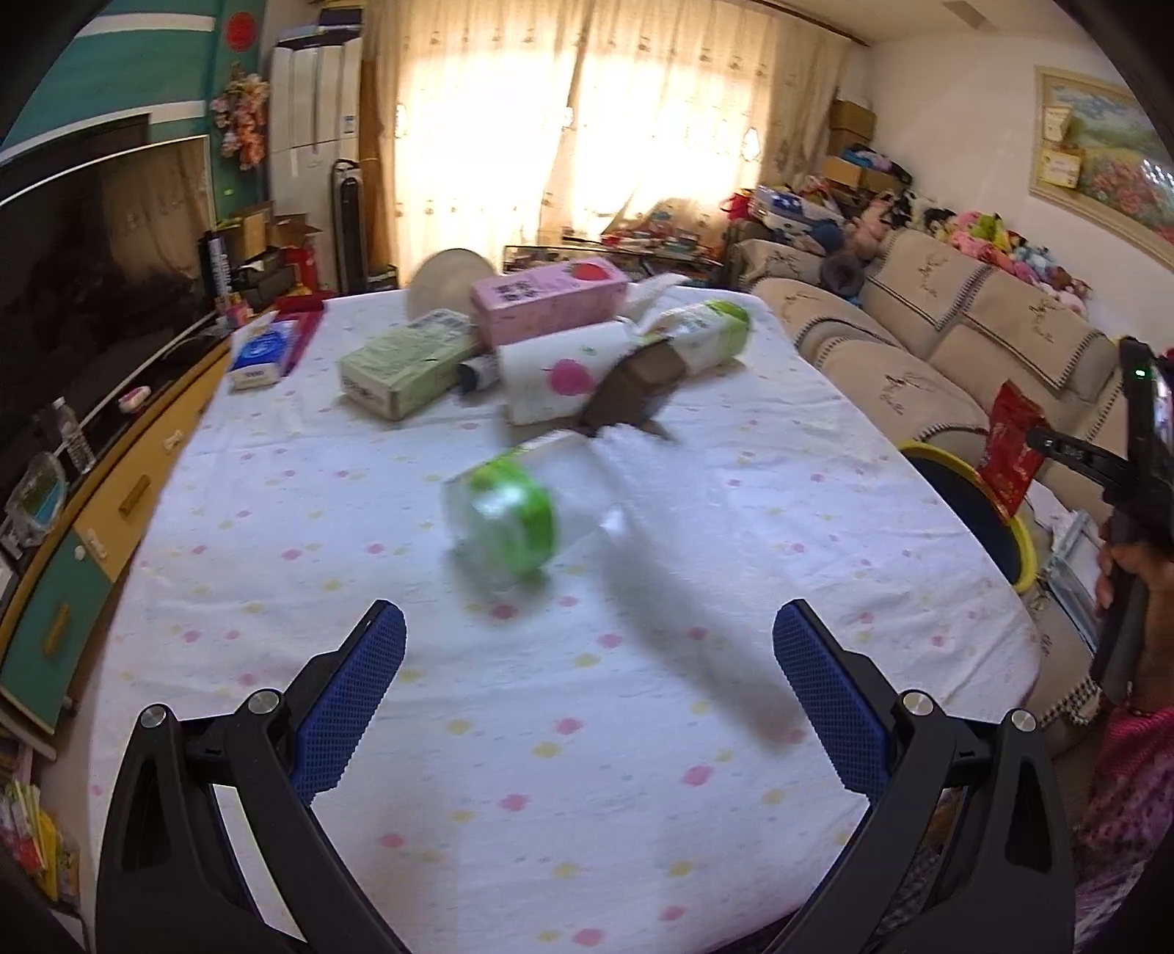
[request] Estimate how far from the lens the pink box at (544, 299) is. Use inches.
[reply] 12.6 inches
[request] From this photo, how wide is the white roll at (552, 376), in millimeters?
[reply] 73 millimeters
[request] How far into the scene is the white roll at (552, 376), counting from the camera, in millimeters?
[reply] 271 millimeters
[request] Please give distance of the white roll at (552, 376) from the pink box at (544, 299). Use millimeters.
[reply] 87 millimeters
